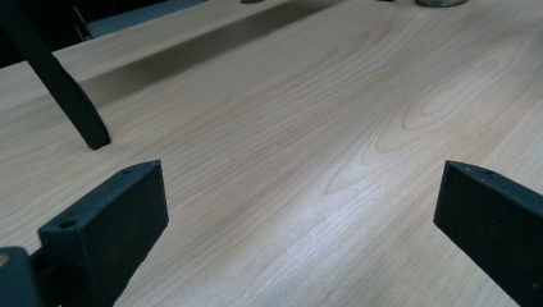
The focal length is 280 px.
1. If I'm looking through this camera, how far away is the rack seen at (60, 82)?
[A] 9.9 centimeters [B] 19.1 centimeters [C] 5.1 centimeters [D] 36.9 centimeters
B
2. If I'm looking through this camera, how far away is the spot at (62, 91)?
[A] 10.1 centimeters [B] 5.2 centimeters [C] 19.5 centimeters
C
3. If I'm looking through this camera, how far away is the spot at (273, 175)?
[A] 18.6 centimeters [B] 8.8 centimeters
A
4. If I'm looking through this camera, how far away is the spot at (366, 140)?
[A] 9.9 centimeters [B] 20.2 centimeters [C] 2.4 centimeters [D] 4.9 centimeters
B
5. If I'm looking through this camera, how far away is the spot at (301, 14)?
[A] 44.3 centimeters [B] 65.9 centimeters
A
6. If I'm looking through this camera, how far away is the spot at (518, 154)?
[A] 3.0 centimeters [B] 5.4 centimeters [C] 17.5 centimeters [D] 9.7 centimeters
C
